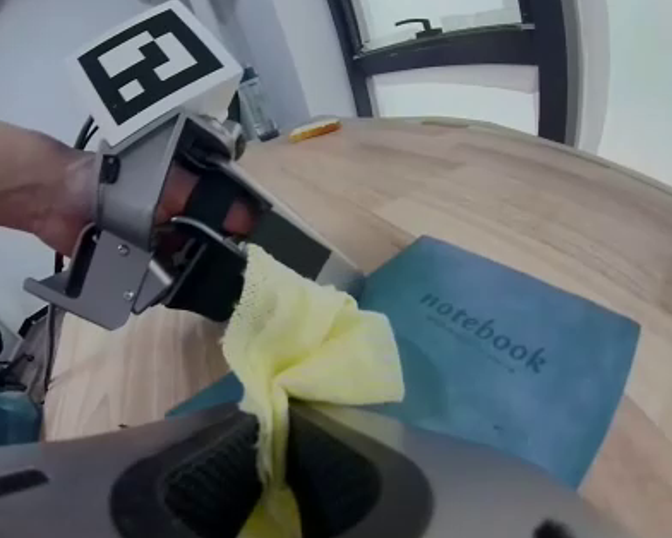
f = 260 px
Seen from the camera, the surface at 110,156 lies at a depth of 7 cm.
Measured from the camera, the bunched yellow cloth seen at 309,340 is 11 cm away.
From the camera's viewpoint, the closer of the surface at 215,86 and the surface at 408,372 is the surface at 215,86.
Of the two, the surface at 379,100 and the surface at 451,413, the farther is the surface at 379,100.
